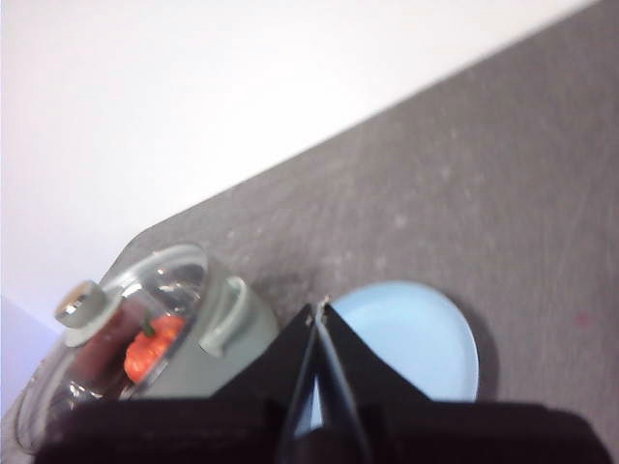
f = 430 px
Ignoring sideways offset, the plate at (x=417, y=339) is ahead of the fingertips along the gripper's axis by 8.5 in.
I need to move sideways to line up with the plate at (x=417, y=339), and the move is 3.6 in right.
